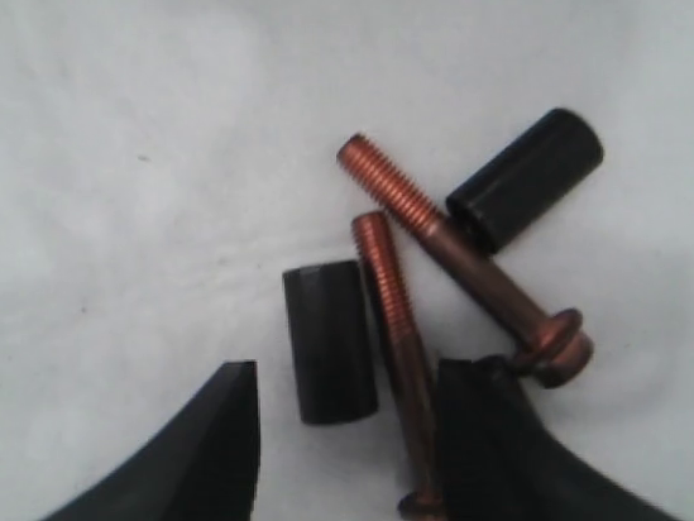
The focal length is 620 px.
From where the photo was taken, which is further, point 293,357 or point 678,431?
point 678,431

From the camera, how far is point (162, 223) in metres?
0.15

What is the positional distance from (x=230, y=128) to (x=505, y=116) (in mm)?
68

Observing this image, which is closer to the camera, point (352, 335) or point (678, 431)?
point (352, 335)

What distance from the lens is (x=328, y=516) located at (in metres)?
0.15

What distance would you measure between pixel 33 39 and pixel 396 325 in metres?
0.11

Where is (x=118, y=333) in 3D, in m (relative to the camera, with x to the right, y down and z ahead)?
(-0.053, 0.017, 0.145)

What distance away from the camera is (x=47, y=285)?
0.470 ft

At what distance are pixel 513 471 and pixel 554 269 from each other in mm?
86

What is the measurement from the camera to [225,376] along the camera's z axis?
0.352 ft

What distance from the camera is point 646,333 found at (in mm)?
159

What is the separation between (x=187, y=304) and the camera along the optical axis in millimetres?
147

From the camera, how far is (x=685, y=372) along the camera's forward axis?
0.16 m

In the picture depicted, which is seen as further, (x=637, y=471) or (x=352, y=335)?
(x=637, y=471)

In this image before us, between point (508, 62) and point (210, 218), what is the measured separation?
0.08m

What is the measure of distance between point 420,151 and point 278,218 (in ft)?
0.13

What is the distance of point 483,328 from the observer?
0.507 ft

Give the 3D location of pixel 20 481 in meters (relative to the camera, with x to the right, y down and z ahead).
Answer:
(-0.073, 0.049, 0.142)

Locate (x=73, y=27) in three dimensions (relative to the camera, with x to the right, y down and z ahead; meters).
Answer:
(-0.064, -0.054, 0.144)

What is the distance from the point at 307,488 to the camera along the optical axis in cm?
14.9

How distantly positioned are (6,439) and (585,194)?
0.15 meters
